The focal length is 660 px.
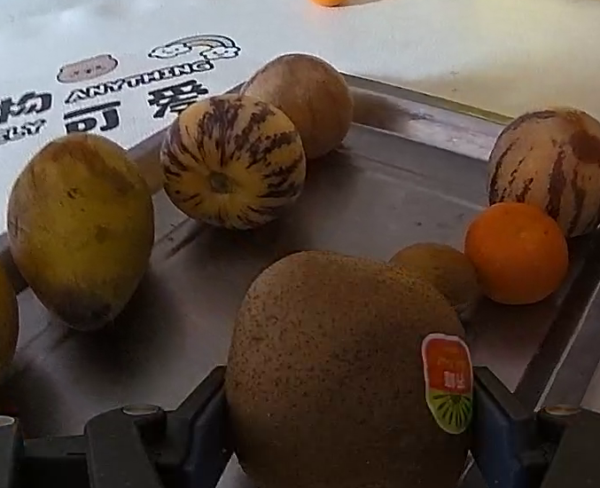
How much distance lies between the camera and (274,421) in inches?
4.57

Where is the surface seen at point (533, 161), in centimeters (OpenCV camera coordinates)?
(7.8, -2.8, 21.2)

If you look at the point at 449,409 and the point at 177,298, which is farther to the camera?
the point at 177,298

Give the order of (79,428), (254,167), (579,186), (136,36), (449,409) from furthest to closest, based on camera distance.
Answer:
(136,36)
(254,167)
(579,186)
(79,428)
(449,409)

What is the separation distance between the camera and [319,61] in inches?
10.85

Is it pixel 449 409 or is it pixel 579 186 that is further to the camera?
pixel 579 186

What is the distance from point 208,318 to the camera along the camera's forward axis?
0.219 meters

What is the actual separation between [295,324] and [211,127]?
123 millimetres

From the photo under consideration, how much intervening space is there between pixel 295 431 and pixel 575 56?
32.5 centimetres

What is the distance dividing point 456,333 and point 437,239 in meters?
0.118

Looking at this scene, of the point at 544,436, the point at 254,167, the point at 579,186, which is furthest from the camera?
the point at 254,167

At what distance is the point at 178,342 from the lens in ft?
0.691

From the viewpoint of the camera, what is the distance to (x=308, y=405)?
0.114m

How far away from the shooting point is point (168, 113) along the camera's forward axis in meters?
0.337

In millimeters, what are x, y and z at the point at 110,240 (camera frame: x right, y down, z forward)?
(-59, -1, 200)

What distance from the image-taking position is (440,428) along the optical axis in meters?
0.116

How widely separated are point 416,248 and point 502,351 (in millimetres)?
41

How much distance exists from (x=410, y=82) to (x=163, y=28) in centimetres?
18.7

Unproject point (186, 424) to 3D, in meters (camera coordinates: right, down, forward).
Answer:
(-0.019, 0.030, 0.108)

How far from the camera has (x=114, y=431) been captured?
9.2 centimetres

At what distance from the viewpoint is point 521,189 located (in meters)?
0.215

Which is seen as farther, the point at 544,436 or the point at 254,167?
the point at 254,167

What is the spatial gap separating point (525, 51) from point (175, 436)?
1.098ft
